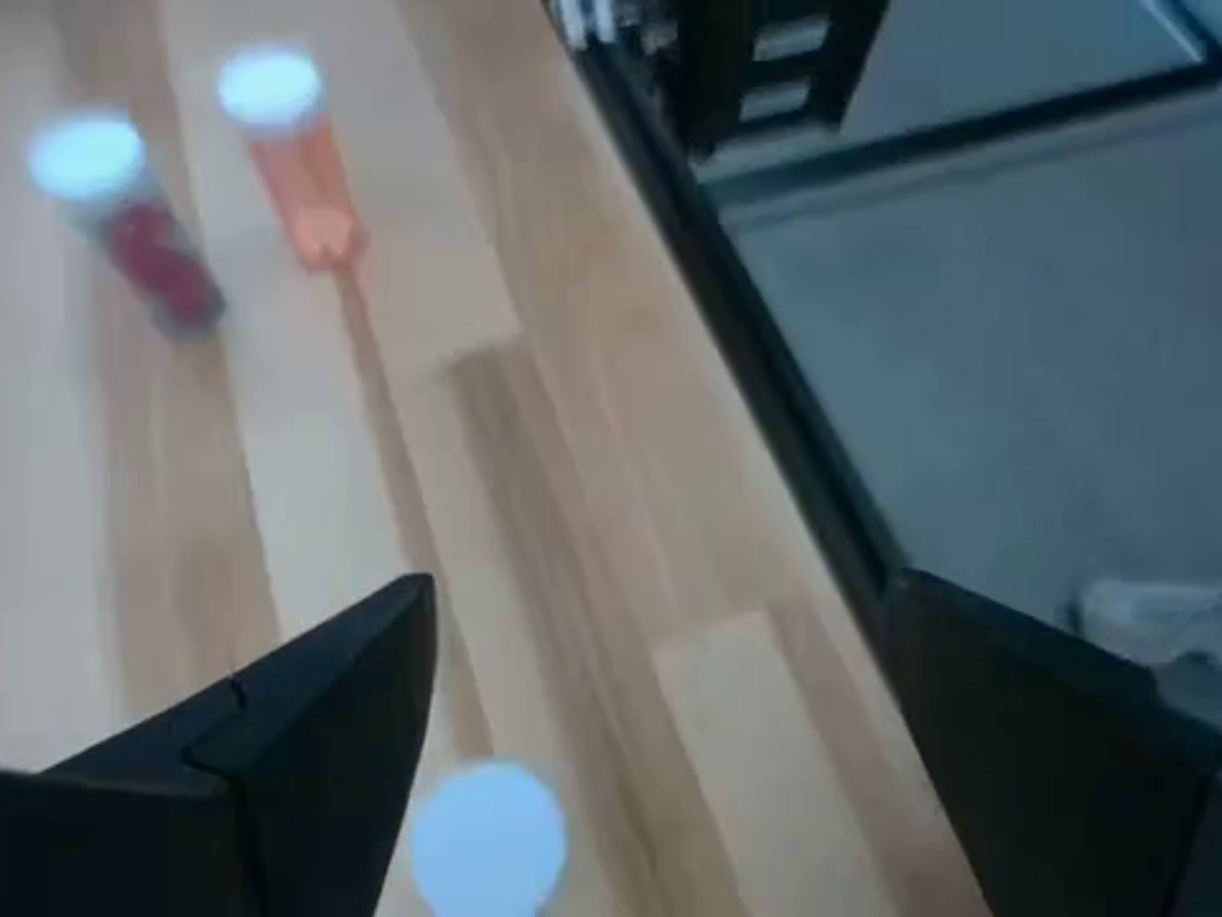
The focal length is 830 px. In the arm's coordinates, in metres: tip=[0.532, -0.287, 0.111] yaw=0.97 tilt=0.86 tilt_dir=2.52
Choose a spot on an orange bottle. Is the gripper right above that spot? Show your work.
Orange bottle: pixel (273, 98)
Going straight down, the gripper lands at: (616, 753)
Offset right in the image ≈ -0.088 m
Offset up in the image ≈ 0.150 m
Image right, in the arm's axes = (cos(yaw), sin(yaw)) = (cos(0.97), sin(0.97)) = (0.565, 0.825)
Image up, in the arm's axes = (-sin(yaw), cos(yaw)) = (-0.825, 0.565)
Move = offset right * image right + offset up * image up = -0.088 * (0.565, 0.825) + 0.150 * (-0.825, 0.565) = (-0.173, 0.012) m
Goal = tip + move = (0.532, -0.287) + (-0.173, 0.012) = (0.359, -0.275) m
Length of the move = sqrt((-0.173)^2 + 0.012^2) = 0.173 m
Lined up (within 0.02 m)? 0.173 >= 0.02, so no
